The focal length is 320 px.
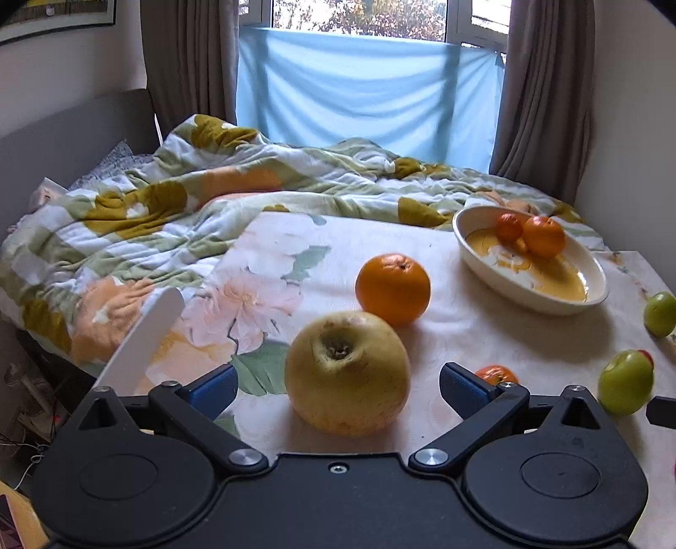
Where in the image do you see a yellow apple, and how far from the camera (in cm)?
(347, 373), 14.4 cm

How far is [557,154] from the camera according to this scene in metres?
1.118

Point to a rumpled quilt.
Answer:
[168, 202]

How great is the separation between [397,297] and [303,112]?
4.825 feet

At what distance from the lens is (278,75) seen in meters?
1.248

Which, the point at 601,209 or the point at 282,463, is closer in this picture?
the point at 282,463

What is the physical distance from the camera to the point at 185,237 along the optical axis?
0.702 meters

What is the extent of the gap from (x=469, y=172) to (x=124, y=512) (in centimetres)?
137.0

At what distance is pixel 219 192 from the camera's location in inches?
31.85

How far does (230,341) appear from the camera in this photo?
0.222m

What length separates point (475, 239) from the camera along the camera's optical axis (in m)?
0.345

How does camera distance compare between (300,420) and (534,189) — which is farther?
(534,189)

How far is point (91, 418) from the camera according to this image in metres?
0.067

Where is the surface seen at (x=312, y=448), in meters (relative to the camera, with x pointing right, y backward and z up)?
(-0.015, -0.164, -0.087)

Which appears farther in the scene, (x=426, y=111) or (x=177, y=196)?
(x=426, y=111)

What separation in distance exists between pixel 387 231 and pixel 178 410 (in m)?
0.321

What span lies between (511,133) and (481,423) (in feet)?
5.049

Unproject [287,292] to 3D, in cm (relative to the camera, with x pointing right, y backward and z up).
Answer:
(-4.4, -26.9, 0.3)

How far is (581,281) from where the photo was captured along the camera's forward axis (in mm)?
293

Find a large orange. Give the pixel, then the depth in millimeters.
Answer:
(392,288), 218 millimeters
